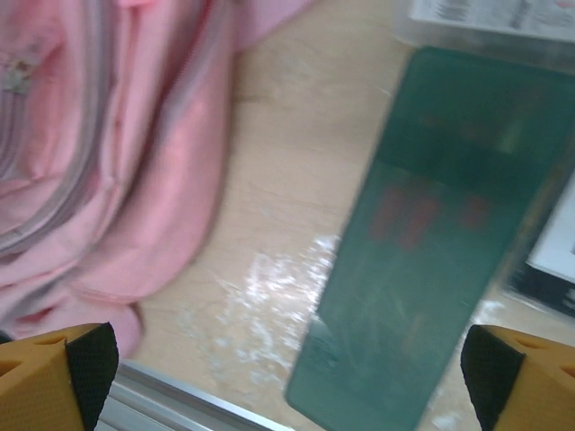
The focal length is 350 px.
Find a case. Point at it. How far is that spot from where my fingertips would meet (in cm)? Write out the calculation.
Where the fingertips would meet: at (287, 340), depth ≈ 9.4 cm
Case: at (431, 250), depth ≈ 16.4 cm
Forward = object depth − fingertip depth = 16.4 − 9.4 = 7.0 cm
Right of the fingertips ≈ 6.7 cm
Down from the fingertips ≈ -1.6 cm
Straight-line distance = √(forward² + right² + down²) = √(7.0² + 6.7² + (-1.6)²) = 9.8 cm
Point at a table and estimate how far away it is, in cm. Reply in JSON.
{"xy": [287, 179], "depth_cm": 21.1}
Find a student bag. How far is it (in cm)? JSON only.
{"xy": [136, 136], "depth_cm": 19.0}
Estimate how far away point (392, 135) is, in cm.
16.3
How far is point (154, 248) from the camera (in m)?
0.223
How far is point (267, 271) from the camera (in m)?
0.225
